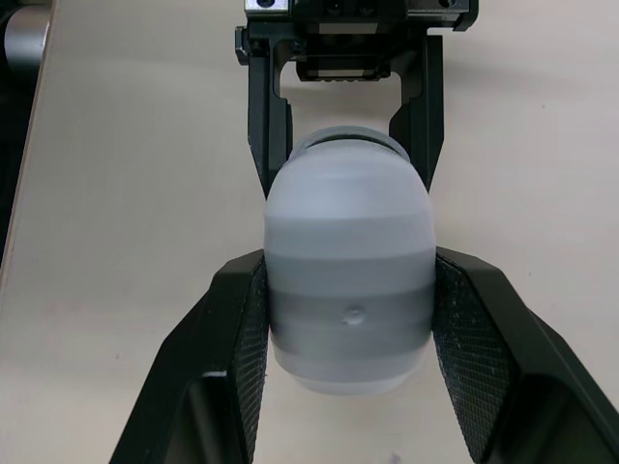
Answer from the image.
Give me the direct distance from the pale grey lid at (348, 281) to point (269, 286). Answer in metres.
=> About 0.020 metres.
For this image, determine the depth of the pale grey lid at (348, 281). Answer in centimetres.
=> It's roughly 7.9 centimetres from the lens.
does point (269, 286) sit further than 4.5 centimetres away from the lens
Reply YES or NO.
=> YES
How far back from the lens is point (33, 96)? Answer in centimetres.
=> Point (33, 96) sits about 20.6 centimetres away.
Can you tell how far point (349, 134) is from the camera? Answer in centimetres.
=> Approximately 10.4 centimetres.
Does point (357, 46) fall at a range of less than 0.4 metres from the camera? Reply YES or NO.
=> YES
